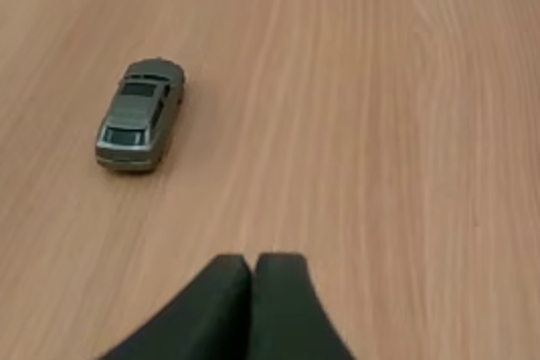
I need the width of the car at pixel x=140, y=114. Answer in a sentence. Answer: To grasp the car at pixel x=140, y=114, the gripper must open about 2.7 cm.
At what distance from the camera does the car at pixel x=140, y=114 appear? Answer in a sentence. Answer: The range from the camera to the car at pixel x=140, y=114 is 32.1 cm.
